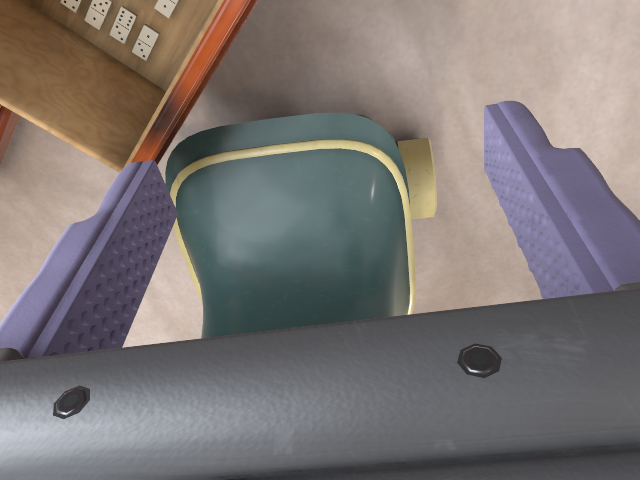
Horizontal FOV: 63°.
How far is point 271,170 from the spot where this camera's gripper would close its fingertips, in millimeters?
558

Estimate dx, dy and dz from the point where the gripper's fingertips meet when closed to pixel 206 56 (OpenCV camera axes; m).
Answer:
(-0.099, -0.139, 0.305)

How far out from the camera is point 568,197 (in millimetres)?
100

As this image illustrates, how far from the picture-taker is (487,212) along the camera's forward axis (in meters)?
1.04

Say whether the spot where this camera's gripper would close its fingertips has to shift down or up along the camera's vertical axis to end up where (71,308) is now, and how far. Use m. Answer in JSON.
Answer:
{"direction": "down", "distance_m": 0.036}

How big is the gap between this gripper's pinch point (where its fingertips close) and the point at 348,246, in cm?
55.6

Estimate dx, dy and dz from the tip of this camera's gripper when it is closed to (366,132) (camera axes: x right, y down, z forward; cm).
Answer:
(6.1, -11.8, 52.8)

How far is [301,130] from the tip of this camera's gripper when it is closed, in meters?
0.54

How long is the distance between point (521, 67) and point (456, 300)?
53.0cm

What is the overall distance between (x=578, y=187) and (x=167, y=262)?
3.671 feet

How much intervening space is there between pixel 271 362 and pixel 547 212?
0.06 meters

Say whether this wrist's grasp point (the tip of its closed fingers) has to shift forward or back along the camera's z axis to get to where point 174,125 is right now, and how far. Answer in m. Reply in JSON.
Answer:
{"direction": "forward", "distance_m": 0.349}

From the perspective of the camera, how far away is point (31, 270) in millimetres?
1179

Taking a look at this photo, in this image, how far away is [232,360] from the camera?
66 millimetres

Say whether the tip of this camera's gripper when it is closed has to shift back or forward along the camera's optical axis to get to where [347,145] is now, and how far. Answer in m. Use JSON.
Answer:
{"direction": "forward", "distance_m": 0.528}

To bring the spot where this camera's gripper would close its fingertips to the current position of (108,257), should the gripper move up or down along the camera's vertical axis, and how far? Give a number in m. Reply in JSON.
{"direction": "down", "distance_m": 0.026}

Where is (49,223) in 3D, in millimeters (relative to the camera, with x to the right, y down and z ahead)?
(-573, -35, 1099)

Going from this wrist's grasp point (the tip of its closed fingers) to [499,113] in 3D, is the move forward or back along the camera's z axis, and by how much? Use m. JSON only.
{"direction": "back", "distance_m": 0.018}

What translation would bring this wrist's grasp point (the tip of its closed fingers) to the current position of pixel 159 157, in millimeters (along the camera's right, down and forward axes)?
(-169, -64, 394)

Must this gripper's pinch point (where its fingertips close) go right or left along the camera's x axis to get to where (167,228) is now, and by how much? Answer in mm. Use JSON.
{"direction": "left", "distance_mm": 45}
